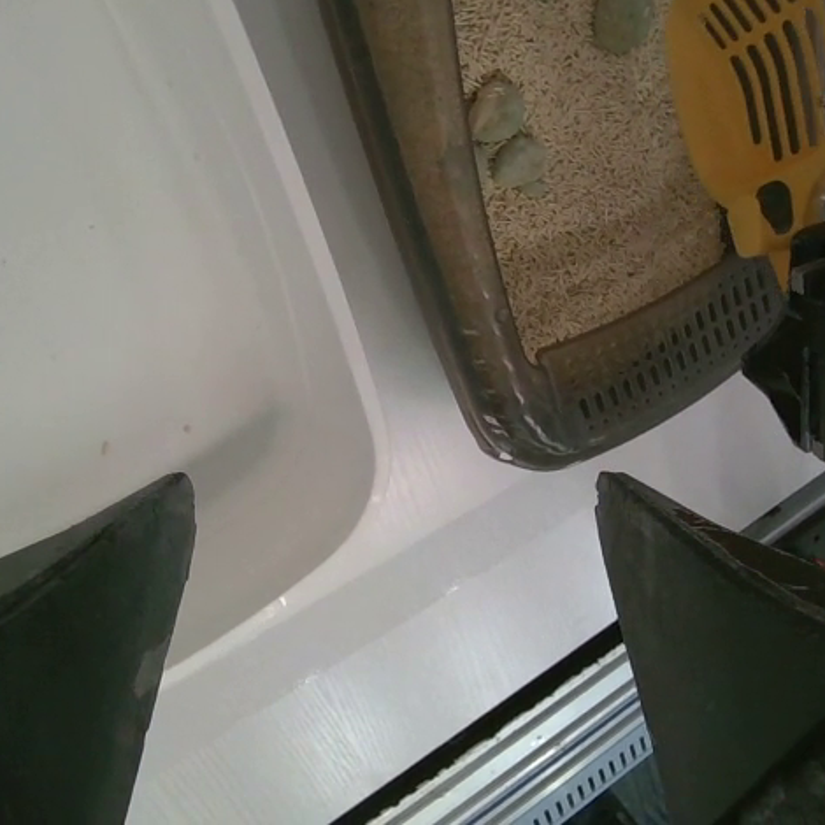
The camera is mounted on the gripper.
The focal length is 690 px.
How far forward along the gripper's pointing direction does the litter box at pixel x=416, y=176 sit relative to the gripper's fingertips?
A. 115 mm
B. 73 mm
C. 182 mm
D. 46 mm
C
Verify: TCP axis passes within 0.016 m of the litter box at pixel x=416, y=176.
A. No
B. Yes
A
